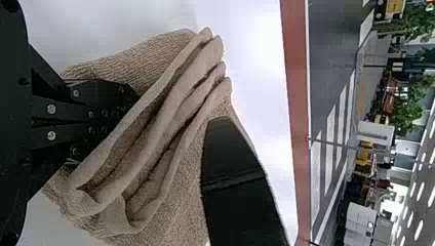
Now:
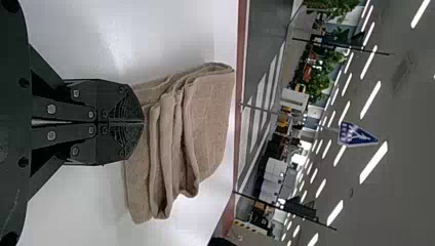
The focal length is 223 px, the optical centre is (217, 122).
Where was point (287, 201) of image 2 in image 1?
out of view
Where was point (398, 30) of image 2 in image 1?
out of view
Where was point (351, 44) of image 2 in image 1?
out of view
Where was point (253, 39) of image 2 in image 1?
[317, 70]
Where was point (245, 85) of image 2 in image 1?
[312, 118]
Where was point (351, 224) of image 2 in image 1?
out of view
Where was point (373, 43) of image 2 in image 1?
out of view
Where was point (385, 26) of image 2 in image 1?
out of view
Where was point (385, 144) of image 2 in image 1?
out of view
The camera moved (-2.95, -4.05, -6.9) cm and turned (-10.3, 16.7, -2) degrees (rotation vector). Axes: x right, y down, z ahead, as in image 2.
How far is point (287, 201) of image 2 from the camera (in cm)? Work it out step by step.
Same point in image 1: out of view, so can't triangulate
Depth ≈ 484.4 cm
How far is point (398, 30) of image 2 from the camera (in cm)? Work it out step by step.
Same point in image 1: out of view, so can't triangulate
Depth ≈ 579.5 cm
